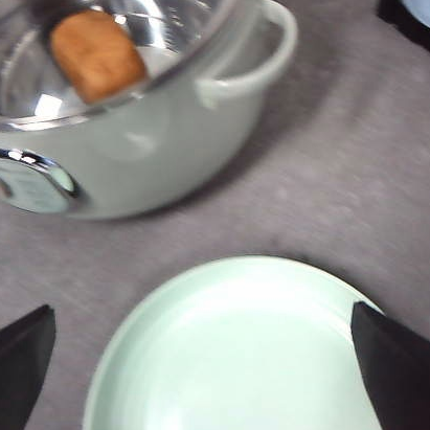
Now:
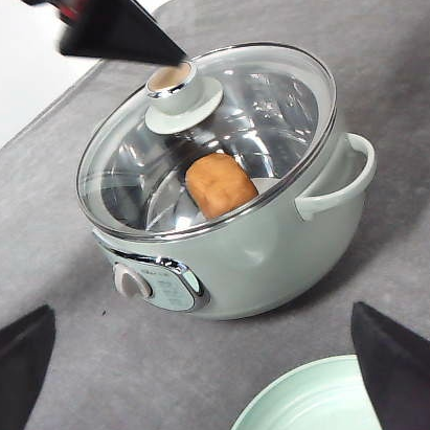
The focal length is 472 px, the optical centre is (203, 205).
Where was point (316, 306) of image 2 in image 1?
[208, 202]
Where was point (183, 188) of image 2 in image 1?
[48, 56]
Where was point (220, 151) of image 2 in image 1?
[96, 7]
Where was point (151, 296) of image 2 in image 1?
[9, 197]
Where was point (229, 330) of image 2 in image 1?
[108, 229]
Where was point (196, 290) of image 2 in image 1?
[68, 190]
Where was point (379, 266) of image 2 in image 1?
[276, 159]
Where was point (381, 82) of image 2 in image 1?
out of view
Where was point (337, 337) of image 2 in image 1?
[230, 235]
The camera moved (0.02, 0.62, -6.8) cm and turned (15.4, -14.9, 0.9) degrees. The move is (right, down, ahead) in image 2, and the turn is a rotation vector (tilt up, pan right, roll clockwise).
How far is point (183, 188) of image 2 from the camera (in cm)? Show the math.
Same point in image 1: (48, 56)
Lens distortion: small
Corrected for the turn = (48, 56) rotated by (-15.4, 14.9, -0.9) degrees = (179, 193)
Disparity in y = 193 - 188 = 5 px, too small to triangulate
Depth by eye ≈ 50.9 cm
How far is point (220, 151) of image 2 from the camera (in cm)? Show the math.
Same point in image 1: (96, 7)
Lens distortion: small
Corrected for the turn = (96, 7) rotated by (-15.4, 14.9, -0.9) degrees = (222, 148)
Disparity in y = 148 - 151 = -3 px, too small to triangulate
Depth by eye ≈ 50.6 cm
